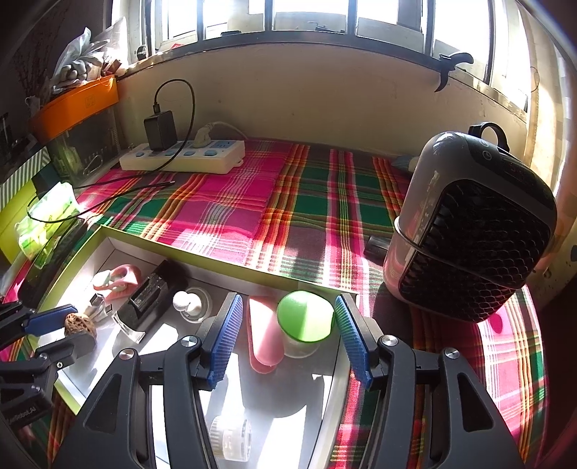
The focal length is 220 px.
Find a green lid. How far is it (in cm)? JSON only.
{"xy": [303, 315], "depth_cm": 11.6}
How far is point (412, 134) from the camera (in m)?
0.32
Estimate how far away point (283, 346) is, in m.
0.12
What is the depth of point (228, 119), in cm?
37.6
